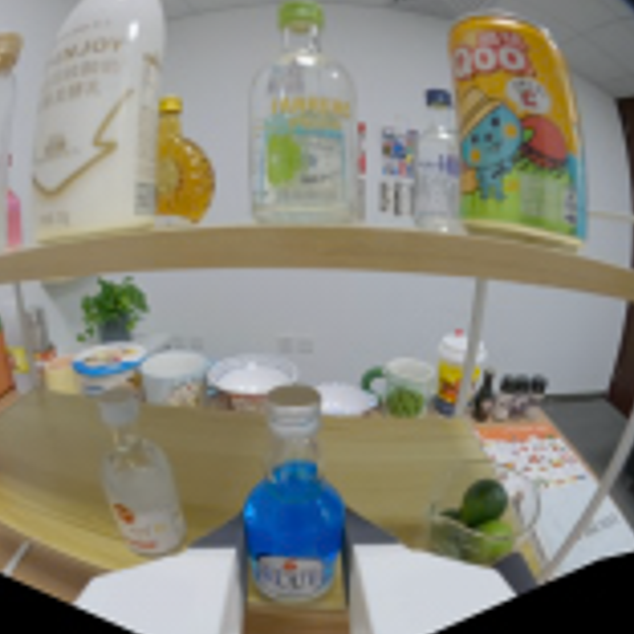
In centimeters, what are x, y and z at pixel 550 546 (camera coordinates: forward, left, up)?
(27.2, -28.3, -25.4)

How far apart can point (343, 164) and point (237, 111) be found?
1996 millimetres

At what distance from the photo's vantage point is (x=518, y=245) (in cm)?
8.4

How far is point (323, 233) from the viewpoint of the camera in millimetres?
84

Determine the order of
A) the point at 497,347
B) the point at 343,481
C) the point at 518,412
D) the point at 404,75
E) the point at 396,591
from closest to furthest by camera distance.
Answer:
1. the point at 396,591
2. the point at 343,481
3. the point at 518,412
4. the point at 404,75
5. the point at 497,347

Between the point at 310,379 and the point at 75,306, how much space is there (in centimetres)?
138.2

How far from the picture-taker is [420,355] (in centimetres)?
207.0

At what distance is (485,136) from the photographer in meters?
0.10

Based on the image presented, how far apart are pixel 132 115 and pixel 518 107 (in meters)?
0.13

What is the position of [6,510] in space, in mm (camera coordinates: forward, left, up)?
(143, 215, -132)

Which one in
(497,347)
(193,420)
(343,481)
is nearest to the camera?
(343,481)

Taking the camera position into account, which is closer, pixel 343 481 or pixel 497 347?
pixel 343 481

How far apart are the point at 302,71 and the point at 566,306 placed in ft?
8.35

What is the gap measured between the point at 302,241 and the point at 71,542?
0.22 meters

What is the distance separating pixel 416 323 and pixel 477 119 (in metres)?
1.99

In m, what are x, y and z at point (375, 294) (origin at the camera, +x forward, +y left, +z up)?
(1.979, -0.333, 0.128)

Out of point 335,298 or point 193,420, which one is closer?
point 193,420

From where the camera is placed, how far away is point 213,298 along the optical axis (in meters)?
2.00

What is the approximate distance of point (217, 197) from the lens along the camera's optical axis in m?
1.85

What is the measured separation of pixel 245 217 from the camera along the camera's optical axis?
187.4 centimetres

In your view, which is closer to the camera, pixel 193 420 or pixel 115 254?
pixel 115 254

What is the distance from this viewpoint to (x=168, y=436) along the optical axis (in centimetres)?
26.8

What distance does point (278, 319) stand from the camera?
202.2 centimetres
